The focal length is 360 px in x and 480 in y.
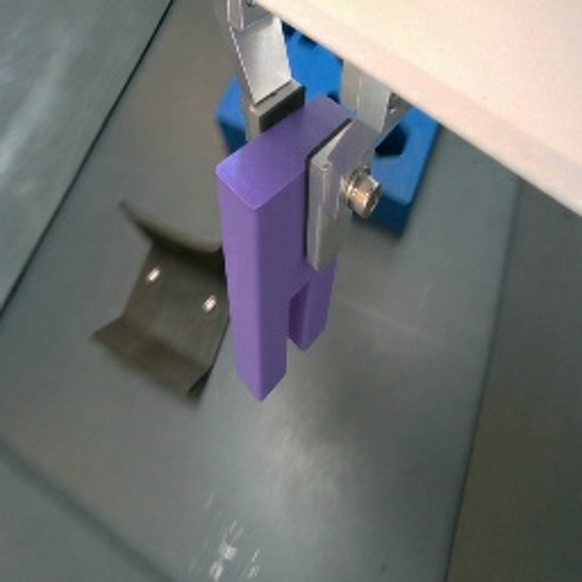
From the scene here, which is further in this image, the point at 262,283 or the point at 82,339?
the point at 82,339

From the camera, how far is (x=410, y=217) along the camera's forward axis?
15.10 inches

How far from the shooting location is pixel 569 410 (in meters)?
0.257

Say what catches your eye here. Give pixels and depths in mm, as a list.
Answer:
- fixture [164, 308]: 390 mm
- board [405, 185]: 339 mm

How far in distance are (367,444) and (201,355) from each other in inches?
6.98

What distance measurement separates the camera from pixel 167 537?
331mm

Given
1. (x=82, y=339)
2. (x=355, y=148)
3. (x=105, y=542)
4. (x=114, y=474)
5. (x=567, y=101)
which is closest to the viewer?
(x=567, y=101)

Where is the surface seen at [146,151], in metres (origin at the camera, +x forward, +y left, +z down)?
(0.469, 0.183, -0.139)

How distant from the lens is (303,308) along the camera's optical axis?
173 mm

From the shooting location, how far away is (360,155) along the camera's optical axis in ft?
0.374

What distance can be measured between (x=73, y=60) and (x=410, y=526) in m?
0.574

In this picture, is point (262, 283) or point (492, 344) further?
point (492, 344)

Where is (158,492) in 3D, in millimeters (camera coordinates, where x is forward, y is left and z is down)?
(344, 123, 147)

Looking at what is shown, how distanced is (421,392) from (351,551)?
0.124 meters

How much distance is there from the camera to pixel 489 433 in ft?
0.977

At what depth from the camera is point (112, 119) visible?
0.496m

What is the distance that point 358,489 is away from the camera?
317 millimetres

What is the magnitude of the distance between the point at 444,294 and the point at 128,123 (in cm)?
43.7
